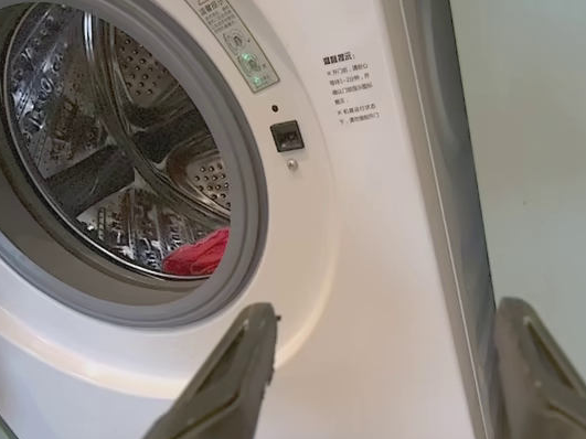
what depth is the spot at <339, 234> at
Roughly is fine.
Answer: 443 mm
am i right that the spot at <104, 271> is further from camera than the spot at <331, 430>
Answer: Yep
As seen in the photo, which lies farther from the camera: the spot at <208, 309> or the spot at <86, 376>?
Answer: The spot at <86, 376>
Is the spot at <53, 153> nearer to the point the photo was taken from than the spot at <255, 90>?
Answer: Nope
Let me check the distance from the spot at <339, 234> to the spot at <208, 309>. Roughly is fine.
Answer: 187 mm
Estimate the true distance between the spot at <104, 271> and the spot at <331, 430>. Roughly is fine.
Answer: 314 mm
